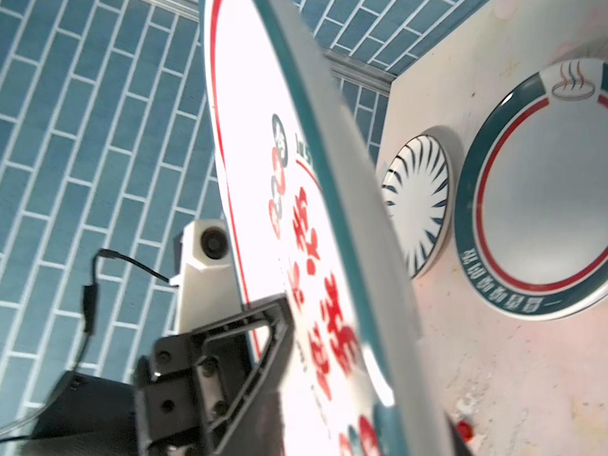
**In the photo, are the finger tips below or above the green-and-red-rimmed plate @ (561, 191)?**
Below

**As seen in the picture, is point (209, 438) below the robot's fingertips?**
Yes

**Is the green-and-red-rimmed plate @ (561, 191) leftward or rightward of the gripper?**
Right

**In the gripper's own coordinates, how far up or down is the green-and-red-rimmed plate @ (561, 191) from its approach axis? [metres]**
Down 0.048 metres

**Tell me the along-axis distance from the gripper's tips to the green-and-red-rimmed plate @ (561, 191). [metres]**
0.210 metres

